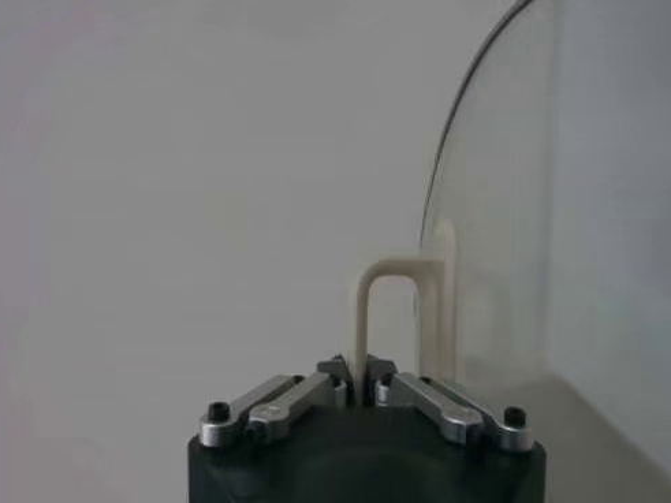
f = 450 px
Query: How distant is the surface at [483, 108] from the surface at [595, 371]? (in cm)
Result: 32.6 cm
Query: Depth reading at the surface at [181, 439]? (in cm)
Result: 64.4 cm
Query: Am I right that the surface at [420, 223] is closer to the camera than the surface at [595, 371], or not?
Result: no
Query: From the camera's point of view, is the surface at [96, 168] more than 40 cm away?
Result: yes
Query: Work out how far the surface at [483, 108] is from the camera's viewpoint. (in cm)
Result: 55.2 cm
